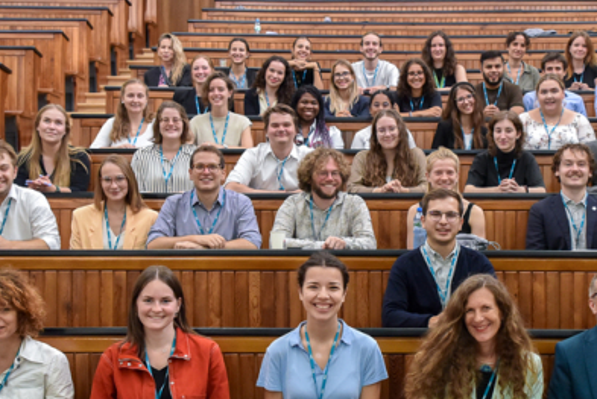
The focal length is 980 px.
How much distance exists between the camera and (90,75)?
6.60 m

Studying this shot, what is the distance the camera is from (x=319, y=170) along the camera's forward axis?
306 centimetres

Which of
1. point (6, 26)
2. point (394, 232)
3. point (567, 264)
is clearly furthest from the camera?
point (6, 26)

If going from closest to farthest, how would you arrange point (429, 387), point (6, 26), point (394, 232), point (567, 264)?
point (429, 387) → point (567, 264) → point (394, 232) → point (6, 26)

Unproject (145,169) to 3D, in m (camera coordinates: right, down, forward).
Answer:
(-0.57, -0.11, 3.71)

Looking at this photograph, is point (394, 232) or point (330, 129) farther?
point (330, 129)

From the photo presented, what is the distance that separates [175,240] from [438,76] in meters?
2.47

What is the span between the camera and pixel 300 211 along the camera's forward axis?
3.16 meters

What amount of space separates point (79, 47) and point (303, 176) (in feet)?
11.6

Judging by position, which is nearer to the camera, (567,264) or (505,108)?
(567,264)

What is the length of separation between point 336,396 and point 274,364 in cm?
16

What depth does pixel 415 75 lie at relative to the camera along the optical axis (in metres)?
4.66

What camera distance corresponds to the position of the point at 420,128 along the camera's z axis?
445 cm

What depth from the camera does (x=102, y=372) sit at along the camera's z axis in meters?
2.22

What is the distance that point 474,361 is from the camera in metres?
2.07

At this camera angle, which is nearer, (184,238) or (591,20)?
(184,238)

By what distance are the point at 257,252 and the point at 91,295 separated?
48 centimetres

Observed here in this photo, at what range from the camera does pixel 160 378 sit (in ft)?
7.28

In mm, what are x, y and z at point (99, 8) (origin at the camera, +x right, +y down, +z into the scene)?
(-1440, -1386, 7292)

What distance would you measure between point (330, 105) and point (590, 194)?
194 cm

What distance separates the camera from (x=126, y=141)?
4181mm

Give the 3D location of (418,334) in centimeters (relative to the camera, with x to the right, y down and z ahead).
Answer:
(29, 33, 233)

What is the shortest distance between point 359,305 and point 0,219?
3.88 feet
